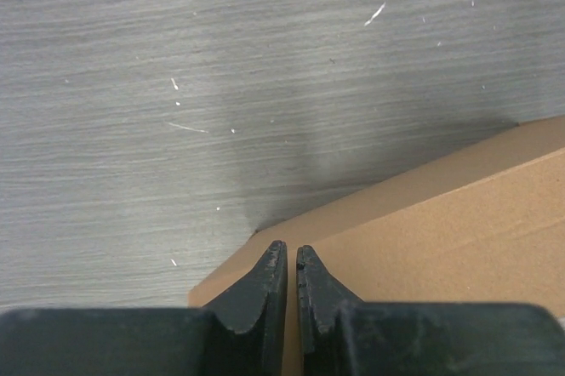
To be in line with the plain brown corrugated cardboard box at 517,221, the fingertips should slide 9.2 centimetres to the right.
The gripper's remaining advance to be level with the plain brown corrugated cardboard box at 517,221 is 0.8 centimetres.
